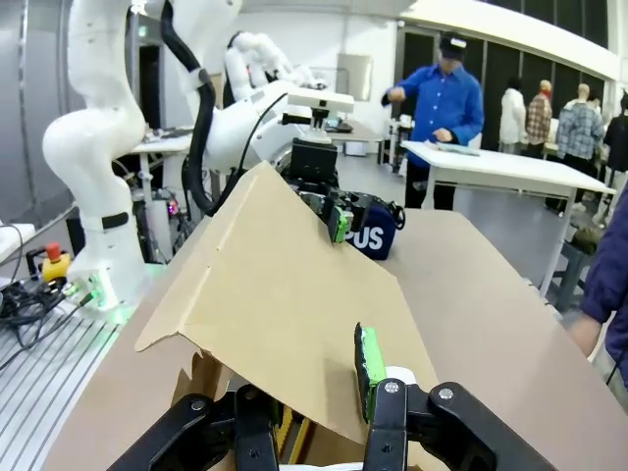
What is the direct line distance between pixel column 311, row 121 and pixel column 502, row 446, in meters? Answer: Approx. 0.393 meters
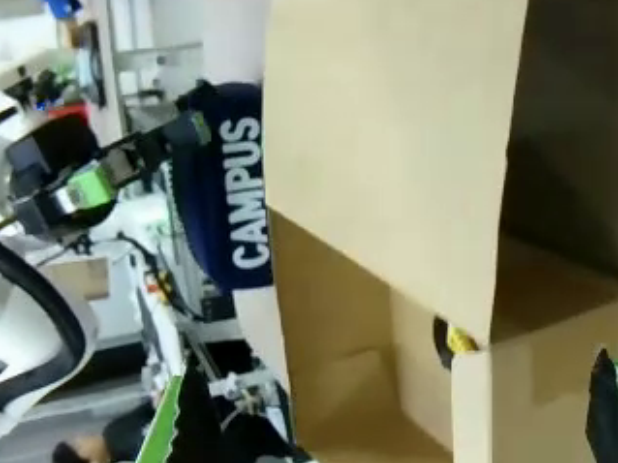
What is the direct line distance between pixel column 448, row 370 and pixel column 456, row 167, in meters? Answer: Approx. 0.240 meters
